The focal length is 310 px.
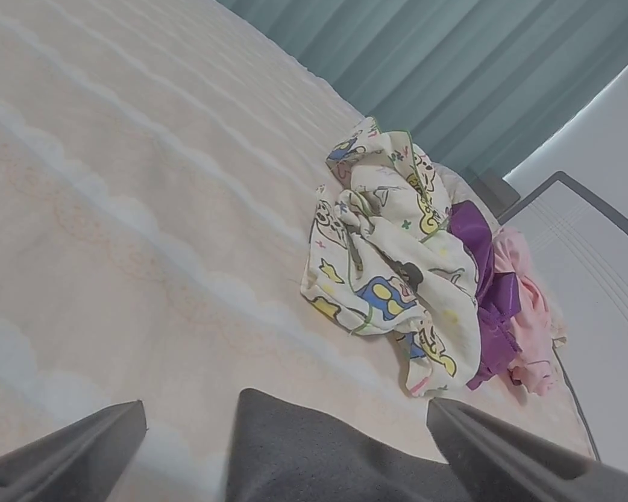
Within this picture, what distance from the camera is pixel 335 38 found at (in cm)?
123.0

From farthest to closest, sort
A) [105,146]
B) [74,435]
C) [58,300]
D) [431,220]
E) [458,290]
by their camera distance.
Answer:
[431,220] → [458,290] → [105,146] → [58,300] → [74,435]

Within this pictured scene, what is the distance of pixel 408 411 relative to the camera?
0.179 m

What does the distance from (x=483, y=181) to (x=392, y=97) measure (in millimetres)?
608

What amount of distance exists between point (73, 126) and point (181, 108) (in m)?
0.104

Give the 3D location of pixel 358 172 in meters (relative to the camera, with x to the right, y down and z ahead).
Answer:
(0.048, -0.084, 0.333)

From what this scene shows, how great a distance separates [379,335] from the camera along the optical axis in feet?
0.672

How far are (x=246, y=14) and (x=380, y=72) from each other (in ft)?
2.165

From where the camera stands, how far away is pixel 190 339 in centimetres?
11.2

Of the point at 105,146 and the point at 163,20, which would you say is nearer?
the point at 105,146

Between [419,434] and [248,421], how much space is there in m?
0.124

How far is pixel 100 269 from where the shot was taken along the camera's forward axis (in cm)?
10.2

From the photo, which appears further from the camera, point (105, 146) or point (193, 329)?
point (105, 146)

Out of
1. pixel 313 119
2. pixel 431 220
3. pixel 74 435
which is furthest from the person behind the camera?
pixel 313 119

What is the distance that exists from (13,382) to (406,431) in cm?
18.7

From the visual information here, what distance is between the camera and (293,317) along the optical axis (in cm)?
16.1

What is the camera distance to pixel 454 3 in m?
1.087

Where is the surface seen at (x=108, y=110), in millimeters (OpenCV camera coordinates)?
(-124, -87, 158)

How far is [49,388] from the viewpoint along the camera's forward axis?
67 millimetres

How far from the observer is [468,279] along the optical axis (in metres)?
0.250

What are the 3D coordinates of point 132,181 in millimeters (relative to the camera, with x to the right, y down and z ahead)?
(-90, -36, 140)

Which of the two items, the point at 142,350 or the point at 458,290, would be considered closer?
the point at 142,350

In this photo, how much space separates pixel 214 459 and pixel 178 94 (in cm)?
25.9
